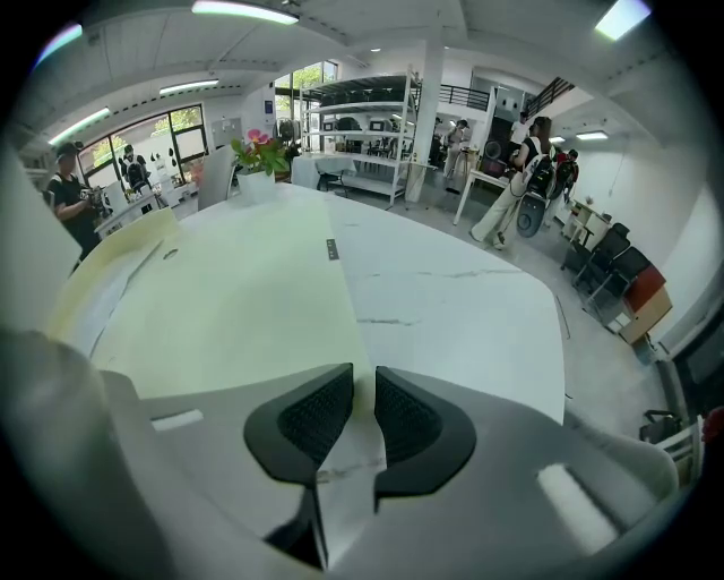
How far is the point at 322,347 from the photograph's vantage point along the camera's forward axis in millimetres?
137

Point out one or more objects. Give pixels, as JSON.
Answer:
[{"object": "folder", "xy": [226, 307]}]

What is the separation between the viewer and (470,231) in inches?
81.80

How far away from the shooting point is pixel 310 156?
1.973m

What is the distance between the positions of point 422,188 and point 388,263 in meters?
3.215

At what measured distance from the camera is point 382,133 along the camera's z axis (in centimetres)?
194.5

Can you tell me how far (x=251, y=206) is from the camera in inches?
13.23

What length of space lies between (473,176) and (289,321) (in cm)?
251.0

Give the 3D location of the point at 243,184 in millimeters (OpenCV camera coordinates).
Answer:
(-257, -216, 297)

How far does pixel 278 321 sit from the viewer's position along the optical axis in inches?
5.89

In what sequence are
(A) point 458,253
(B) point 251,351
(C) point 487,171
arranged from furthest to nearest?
(C) point 487,171 > (A) point 458,253 > (B) point 251,351

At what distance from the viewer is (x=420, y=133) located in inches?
80.66

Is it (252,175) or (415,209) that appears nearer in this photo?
(252,175)

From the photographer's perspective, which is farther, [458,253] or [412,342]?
[458,253]

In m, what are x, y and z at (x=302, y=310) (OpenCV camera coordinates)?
(-0.058, 0.027, 0.160)

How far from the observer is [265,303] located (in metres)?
0.162

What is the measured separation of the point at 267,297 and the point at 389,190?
2.861 metres

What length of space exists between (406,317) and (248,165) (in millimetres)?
425
